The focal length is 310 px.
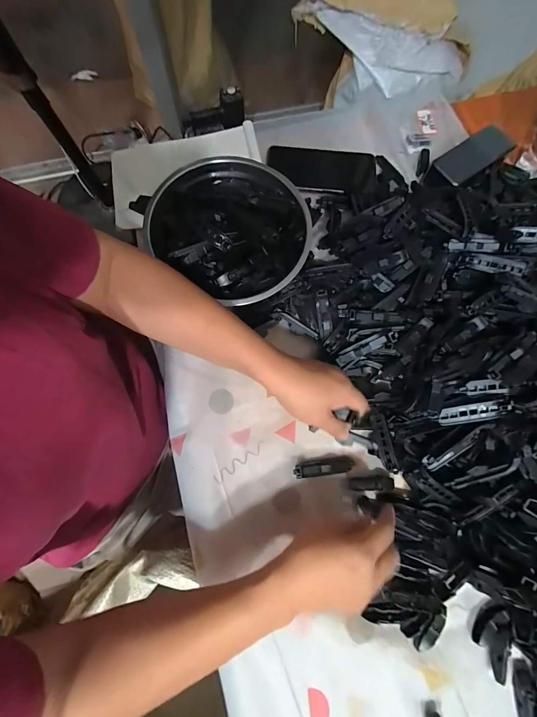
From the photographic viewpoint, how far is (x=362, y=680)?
321 mm

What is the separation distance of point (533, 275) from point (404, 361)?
19.3 cm

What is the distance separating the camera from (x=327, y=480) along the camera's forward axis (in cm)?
37.4

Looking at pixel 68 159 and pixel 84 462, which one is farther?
pixel 68 159

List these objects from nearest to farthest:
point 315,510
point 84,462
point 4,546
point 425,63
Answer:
point 4,546 → point 84,462 → point 315,510 → point 425,63

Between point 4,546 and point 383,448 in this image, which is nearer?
point 4,546

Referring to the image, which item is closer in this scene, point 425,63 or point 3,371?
point 3,371

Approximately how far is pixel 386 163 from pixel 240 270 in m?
0.30

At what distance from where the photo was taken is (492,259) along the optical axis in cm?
37.3

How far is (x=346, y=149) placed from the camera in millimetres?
485

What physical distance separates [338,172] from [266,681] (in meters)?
0.67

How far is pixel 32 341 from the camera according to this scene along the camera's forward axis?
0.695ft

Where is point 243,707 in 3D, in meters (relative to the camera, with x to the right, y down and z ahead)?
(-0.025, 0.355, 0.313)

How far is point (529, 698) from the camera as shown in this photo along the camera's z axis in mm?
315

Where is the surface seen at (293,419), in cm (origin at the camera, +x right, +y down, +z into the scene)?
(3.2, 7.5, 38.2)

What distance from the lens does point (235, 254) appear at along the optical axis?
386mm

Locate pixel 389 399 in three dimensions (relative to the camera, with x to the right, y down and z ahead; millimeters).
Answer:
(153, 52, 386)

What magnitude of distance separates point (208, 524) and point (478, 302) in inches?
16.14

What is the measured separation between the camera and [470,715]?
0.32 meters

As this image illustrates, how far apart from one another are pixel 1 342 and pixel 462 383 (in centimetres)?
41.0

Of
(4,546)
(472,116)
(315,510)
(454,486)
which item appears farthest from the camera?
(472,116)

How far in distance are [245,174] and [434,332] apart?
0.32 metres

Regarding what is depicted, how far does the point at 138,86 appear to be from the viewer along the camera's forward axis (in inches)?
46.38
